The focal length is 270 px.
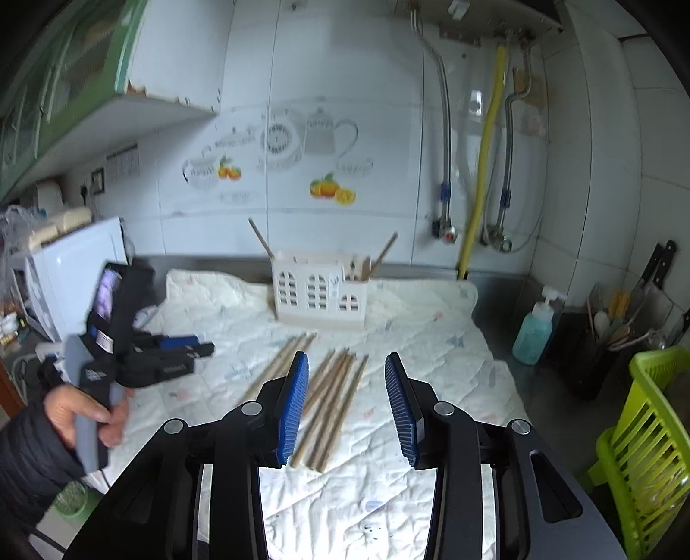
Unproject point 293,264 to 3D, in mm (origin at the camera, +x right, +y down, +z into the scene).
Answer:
(-95, -54, 495)

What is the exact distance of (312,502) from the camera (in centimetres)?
22.3

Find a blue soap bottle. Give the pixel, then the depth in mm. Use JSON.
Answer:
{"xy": [535, 327], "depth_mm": 420}

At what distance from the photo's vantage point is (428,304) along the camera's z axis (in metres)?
0.589

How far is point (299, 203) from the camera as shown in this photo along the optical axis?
553 millimetres

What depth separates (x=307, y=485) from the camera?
244mm

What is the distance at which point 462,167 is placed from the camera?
487mm

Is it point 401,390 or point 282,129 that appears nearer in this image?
point 401,390

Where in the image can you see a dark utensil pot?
(603,343)

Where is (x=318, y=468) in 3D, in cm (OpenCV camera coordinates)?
(-3.0, 20.9, 26.5)

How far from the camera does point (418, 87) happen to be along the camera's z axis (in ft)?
1.373

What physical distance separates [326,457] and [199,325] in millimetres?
405

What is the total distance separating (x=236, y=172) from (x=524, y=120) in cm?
67.8

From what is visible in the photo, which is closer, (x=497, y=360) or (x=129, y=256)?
(x=497, y=360)

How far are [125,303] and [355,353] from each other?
38.3 cm

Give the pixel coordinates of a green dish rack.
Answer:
(647, 430)

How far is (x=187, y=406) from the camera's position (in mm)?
325

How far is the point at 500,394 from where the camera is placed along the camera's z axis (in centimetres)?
36.3

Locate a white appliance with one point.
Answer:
(73, 266)

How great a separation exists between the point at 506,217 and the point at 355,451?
57.0cm
